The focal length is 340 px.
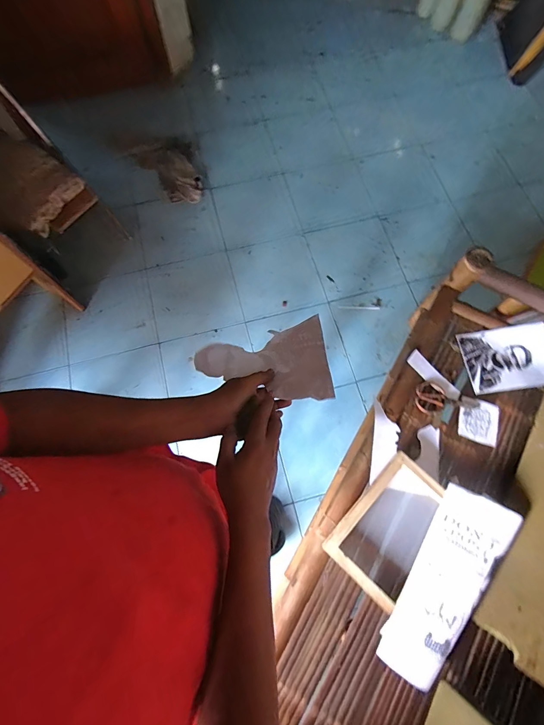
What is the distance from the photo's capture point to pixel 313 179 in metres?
1.853

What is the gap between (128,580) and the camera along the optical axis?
0.830 ft

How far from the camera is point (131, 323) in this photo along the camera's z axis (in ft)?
5.182

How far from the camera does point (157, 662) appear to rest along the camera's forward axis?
0.235m

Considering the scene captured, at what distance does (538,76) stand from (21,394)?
280.4 cm

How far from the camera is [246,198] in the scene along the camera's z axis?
1.773 m

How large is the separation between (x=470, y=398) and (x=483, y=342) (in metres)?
0.216

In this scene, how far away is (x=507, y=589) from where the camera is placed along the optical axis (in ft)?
2.819

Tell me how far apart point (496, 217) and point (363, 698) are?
2023 mm

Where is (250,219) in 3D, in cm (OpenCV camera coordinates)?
(-11.1, -73.1, 174.5)

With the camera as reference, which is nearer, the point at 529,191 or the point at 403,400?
the point at 403,400

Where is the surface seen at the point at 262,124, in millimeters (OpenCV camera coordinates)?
(-54, -1328, 1907)

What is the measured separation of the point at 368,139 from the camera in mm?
1924

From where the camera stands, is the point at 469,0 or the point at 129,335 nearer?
the point at 129,335

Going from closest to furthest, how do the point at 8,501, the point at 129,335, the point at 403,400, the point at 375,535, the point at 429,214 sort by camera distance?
the point at 8,501 → the point at 375,535 → the point at 403,400 → the point at 129,335 → the point at 429,214

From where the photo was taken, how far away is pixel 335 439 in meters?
1.425

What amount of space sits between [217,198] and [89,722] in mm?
1895

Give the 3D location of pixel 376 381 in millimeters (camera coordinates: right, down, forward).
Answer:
(454, 82, 1492)

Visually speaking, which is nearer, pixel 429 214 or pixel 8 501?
pixel 8 501

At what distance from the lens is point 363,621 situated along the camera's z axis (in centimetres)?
92.0

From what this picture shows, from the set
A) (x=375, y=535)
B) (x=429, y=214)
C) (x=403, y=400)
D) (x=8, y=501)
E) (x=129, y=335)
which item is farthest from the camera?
(x=429, y=214)

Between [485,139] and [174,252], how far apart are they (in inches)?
73.77

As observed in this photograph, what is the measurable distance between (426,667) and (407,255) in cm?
155.8
